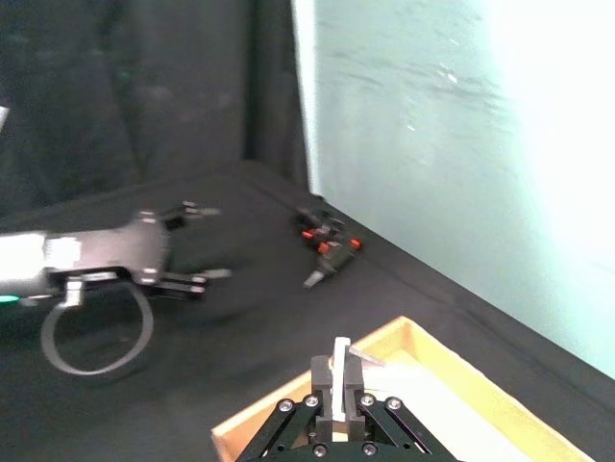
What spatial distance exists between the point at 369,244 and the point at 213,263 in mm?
218

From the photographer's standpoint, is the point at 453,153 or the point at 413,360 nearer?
the point at 413,360

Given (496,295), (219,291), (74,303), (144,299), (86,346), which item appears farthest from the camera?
(496,295)

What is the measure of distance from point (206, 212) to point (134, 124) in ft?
1.652

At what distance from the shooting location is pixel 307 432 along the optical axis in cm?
12.6

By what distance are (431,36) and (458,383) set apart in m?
0.619

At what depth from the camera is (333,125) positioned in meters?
1.016

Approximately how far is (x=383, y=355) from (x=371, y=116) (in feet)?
2.145

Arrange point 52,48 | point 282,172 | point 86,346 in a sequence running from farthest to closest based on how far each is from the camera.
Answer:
point 282,172
point 52,48
point 86,346

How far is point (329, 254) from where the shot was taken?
485mm

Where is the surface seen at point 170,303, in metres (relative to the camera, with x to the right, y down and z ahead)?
(-0.160, 0.084, 0.442)

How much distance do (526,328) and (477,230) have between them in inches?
14.41

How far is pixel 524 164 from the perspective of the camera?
620 mm

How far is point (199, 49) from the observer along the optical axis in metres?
0.793

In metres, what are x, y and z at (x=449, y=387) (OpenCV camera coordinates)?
(0.130, 0.142, 0.343)

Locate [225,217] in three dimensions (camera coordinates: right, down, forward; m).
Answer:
(-0.132, -0.024, 0.613)

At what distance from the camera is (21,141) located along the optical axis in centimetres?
67.1

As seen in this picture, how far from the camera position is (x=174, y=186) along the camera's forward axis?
0.716 metres

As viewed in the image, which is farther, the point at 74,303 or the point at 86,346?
the point at 86,346

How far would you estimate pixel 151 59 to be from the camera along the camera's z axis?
746mm

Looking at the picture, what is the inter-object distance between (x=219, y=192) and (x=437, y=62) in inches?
18.47

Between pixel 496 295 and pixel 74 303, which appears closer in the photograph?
pixel 74 303

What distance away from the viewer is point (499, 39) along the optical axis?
59.5cm
